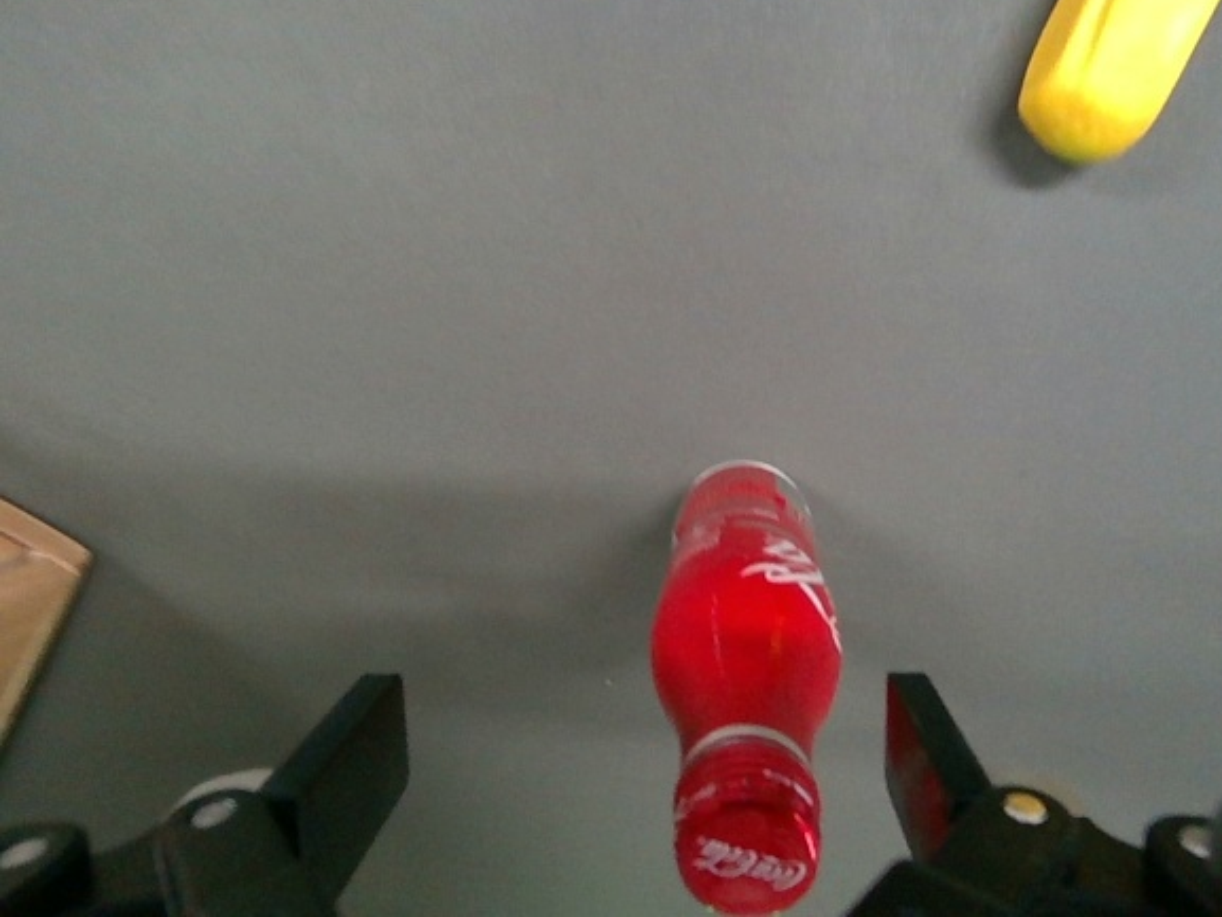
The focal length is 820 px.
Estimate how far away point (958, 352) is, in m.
0.315
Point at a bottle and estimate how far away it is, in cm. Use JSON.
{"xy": [746, 689], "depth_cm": 17.7}
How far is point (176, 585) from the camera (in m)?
0.338
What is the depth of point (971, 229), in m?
0.306
